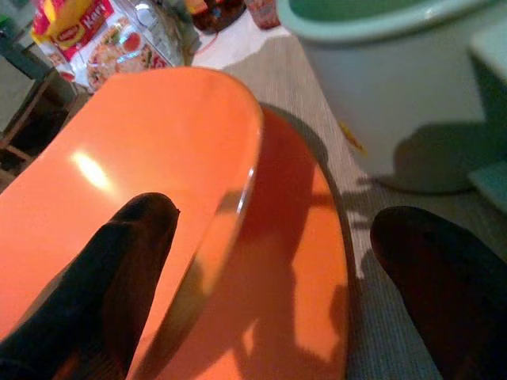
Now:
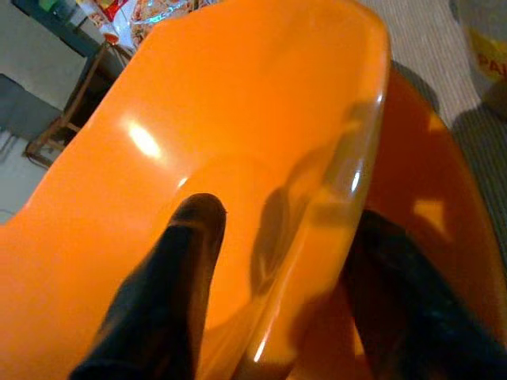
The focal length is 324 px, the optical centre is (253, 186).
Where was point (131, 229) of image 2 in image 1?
hidden
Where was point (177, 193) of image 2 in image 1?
hidden
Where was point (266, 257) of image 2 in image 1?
hidden
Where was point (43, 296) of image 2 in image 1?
out of view
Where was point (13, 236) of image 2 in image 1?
out of view
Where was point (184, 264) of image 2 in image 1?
on the gripper
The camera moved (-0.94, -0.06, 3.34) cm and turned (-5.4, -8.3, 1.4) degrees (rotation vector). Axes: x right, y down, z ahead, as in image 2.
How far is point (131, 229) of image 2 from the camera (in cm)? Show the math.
Same point in image 1: hidden, so can't triangulate
Depth by eye ≈ 20.9 cm
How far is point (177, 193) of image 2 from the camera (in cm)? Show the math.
Same point in image 1: hidden, so can't triangulate
Depth by eye ≈ 20.6 cm
